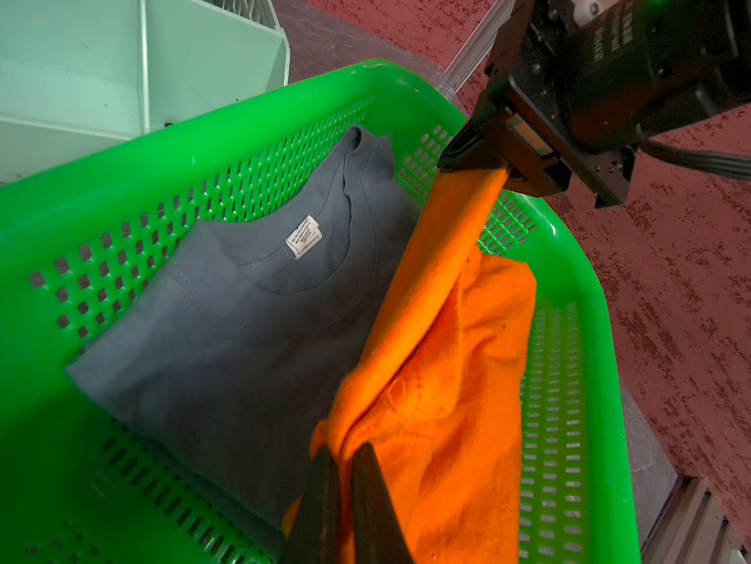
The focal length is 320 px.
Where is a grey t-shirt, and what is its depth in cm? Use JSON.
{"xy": [224, 361], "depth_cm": 17.1}
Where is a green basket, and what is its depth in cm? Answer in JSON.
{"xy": [45, 496], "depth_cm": 11.7}
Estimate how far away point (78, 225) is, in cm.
9.7
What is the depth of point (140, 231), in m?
0.12
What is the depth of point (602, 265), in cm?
48.8
